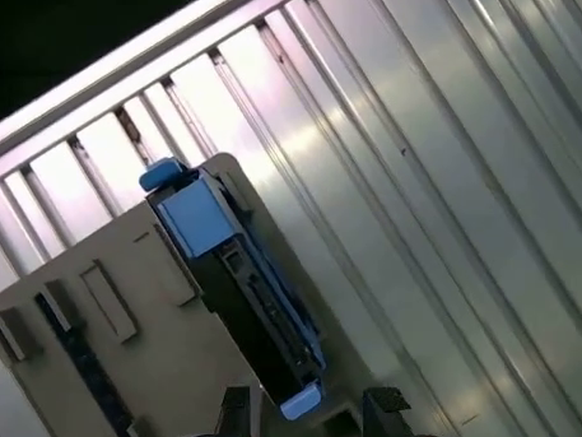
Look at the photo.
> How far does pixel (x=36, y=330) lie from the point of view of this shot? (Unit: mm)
345mm.
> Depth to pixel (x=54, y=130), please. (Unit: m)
0.359m.
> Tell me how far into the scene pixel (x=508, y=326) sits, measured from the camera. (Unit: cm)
36.3cm.
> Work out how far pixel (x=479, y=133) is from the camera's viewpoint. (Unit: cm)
36.6cm.
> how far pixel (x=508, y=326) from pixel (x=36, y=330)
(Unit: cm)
33.2cm.
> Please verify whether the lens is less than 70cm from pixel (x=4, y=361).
Yes.
